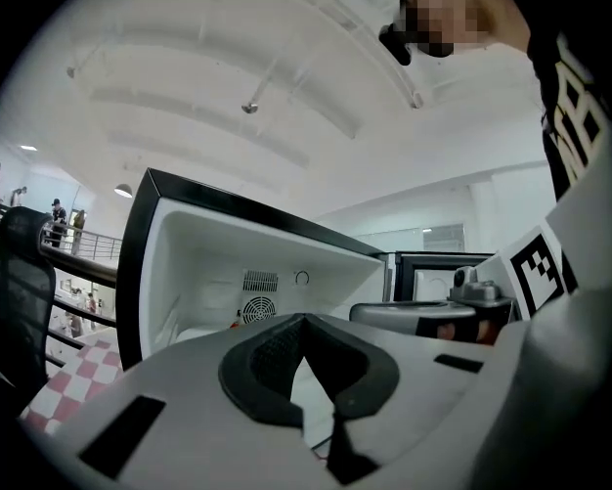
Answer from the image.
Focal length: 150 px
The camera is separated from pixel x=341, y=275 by 14.7 inches.
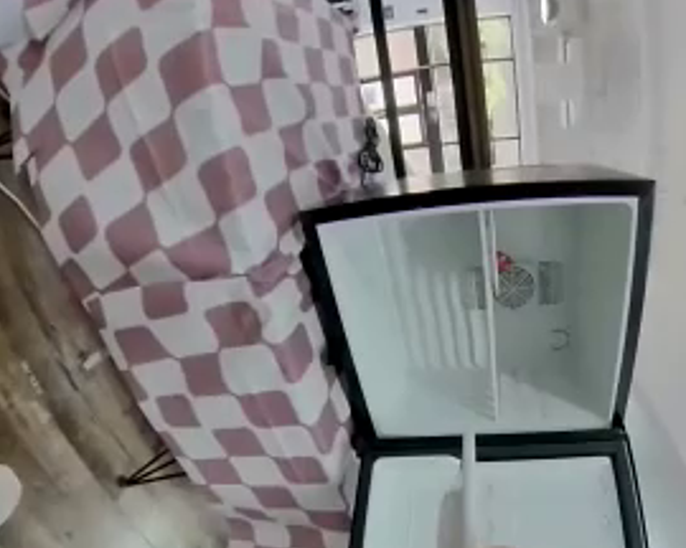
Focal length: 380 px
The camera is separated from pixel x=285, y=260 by 20.9 inches.
